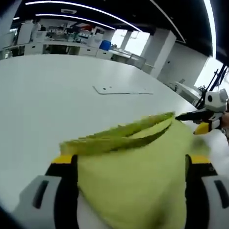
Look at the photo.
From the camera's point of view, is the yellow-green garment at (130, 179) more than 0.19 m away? No.
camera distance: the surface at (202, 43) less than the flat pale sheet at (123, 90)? No.
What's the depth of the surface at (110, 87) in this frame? The surface at (110, 87) sits about 0.368 m away.
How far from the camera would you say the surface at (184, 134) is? 0.269 m.
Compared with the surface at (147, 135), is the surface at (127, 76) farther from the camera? Yes.
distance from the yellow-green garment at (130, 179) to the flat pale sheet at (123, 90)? Looks like 0.313 m.
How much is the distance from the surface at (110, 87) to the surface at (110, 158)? That's roughly 0.273 m.
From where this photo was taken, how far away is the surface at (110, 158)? Roughly 0.151 m from the viewpoint.
